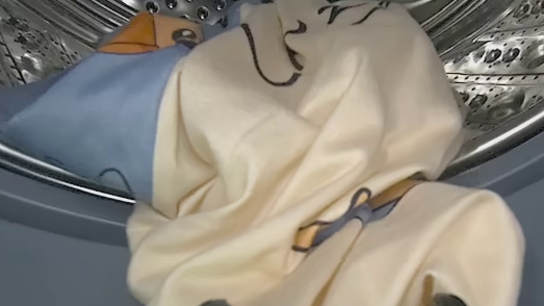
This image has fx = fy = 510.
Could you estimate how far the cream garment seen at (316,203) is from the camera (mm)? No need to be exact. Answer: The depth is 123 mm.
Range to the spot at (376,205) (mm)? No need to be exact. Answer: 127 mm from the camera.
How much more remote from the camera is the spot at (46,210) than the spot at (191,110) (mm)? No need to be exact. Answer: I'd say 46 mm.
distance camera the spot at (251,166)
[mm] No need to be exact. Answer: 125 mm or so.
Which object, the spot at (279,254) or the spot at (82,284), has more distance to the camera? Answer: That's the spot at (82,284).
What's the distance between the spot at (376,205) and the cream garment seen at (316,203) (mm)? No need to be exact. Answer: It comes to 16 mm.
